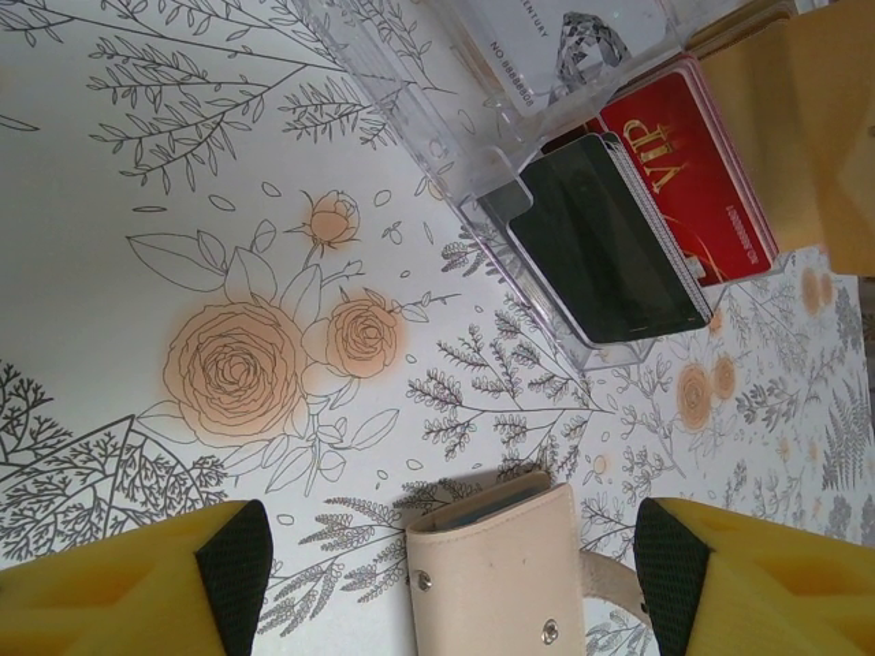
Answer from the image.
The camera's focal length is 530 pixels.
1. Tell me how far into the scene the pale wallet at pixel 499,574 sits, measured from the camera. Report lengths in inches. Roughly is fine.
7 in
2. Check whether the black card at pixel 602,239 measures more than 4 in from side to side. (yes/no)
no
3. Distance of the black card at pixel 602,239 from the lens? Report lengths in inches. Roughly is fine.
8 in
